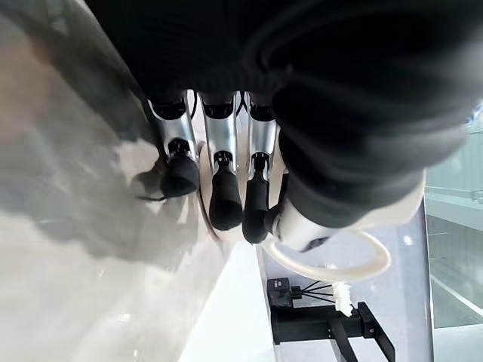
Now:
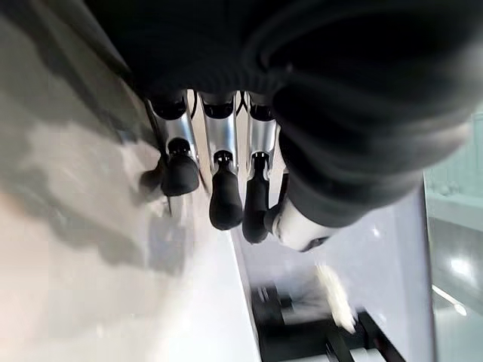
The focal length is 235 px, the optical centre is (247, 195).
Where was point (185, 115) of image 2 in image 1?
on the gripper
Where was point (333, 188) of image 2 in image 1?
on the gripper
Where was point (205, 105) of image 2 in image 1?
on the gripper
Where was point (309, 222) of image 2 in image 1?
on the gripper
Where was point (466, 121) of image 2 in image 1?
on the gripper
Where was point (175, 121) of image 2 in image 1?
on the gripper
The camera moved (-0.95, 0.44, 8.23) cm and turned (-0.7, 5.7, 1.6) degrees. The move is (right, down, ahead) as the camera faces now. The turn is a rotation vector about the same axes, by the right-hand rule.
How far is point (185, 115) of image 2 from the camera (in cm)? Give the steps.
Match in image 1: it moves with the camera, so can't triangulate
Estimated depth ~ 11.3 cm
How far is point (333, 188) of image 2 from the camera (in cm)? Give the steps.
Match in image 1: it moves with the camera, so can't triangulate
Estimated depth ~ 6.6 cm
